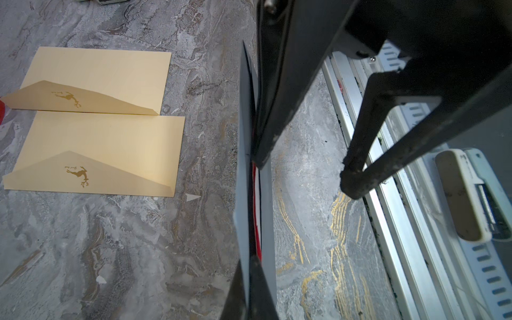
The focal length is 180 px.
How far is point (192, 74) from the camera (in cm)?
28.2
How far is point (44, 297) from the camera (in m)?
0.200
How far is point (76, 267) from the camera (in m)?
0.209
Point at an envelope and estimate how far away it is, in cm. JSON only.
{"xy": [107, 154], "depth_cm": 24.5}
